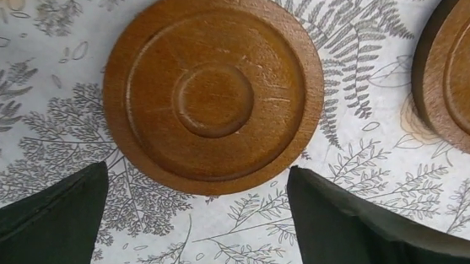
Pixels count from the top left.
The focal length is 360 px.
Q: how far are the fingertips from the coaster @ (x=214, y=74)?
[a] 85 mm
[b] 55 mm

b

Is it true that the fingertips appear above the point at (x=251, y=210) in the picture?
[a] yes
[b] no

a

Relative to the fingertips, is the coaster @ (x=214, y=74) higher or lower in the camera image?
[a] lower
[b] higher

b

